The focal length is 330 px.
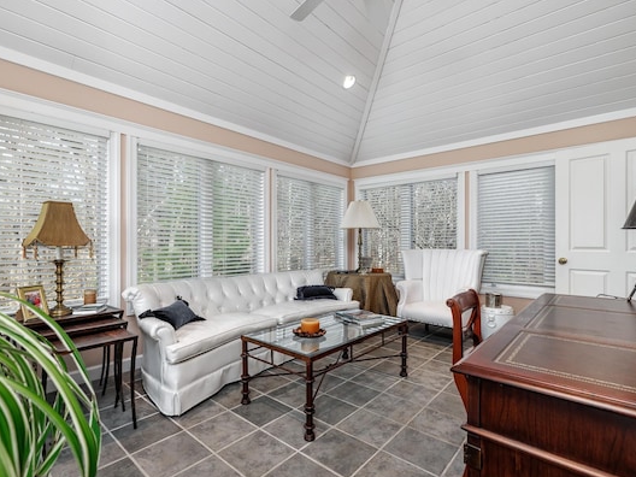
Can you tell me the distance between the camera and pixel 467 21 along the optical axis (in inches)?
133

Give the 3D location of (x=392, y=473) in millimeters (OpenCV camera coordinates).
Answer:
(381, 1228, 1729)

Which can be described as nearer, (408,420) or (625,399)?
(625,399)

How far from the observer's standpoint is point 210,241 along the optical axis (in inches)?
146

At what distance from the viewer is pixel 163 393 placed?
226 cm

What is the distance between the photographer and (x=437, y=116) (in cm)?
440

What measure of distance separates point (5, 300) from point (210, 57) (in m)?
2.70

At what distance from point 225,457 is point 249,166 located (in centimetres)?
317

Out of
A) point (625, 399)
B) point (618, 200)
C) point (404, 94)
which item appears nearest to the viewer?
point (625, 399)

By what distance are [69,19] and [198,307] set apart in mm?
2492

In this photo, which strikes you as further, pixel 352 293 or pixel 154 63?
pixel 352 293

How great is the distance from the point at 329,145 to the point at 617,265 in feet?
11.9

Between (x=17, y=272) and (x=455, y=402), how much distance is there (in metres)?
3.45

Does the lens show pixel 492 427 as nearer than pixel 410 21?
Yes

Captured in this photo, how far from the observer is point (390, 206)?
5406 millimetres

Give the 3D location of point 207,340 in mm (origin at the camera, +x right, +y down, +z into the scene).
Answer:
(-835, 768, 2432)

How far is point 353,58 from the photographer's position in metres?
3.85

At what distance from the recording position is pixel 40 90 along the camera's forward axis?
2.50m

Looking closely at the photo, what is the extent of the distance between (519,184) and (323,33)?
2981 mm

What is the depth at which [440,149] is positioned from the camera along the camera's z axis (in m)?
4.84

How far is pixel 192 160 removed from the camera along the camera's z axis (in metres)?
3.57

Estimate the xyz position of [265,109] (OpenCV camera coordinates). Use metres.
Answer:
(-0.63, -1.53, 3.93)

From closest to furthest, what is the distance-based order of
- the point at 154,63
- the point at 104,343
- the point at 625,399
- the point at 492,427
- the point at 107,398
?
the point at 625,399 < the point at 492,427 < the point at 104,343 < the point at 107,398 < the point at 154,63
